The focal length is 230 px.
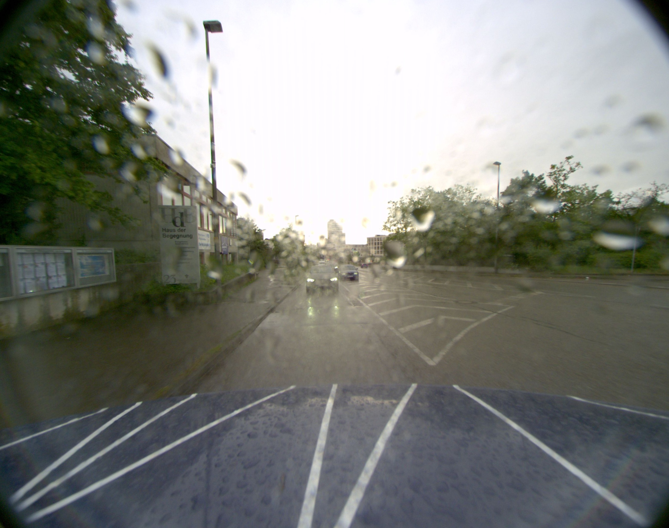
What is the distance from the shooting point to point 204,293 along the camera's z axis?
378 inches

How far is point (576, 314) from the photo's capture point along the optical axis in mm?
6586

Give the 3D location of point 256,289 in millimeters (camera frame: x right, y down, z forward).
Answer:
(-4784, 1395, 14234)

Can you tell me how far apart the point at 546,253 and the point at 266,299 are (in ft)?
69.8

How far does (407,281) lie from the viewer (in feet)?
60.3

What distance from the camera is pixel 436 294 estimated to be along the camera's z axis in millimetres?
11255

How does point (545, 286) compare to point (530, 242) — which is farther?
point (530, 242)

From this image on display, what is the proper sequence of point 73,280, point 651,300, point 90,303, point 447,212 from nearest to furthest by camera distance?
1. point 73,280
2. point 90,303
3. point 651,300
4. point 447,212

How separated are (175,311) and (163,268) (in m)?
1.88

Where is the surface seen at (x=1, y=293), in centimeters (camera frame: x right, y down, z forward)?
(-648, 52, 455)

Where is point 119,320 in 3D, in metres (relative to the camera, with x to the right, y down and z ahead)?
(-6.30, 1.55, 6.82)

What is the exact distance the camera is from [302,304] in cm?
1005

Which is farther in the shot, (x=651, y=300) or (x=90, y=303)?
(x=651, y=300)

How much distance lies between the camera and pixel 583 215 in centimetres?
2335

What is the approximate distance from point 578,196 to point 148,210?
3259 cm

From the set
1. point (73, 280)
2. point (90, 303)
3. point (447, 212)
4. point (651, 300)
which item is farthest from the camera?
point (447, 212)

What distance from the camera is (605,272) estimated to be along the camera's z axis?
16475 millimetres

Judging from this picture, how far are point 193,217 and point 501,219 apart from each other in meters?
26.1

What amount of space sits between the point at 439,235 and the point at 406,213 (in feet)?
41.3

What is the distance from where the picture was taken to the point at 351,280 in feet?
72.3

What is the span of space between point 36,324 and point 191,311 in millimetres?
3399

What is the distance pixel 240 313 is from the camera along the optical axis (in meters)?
7.81

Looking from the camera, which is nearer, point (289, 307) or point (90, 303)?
point (90, 303)
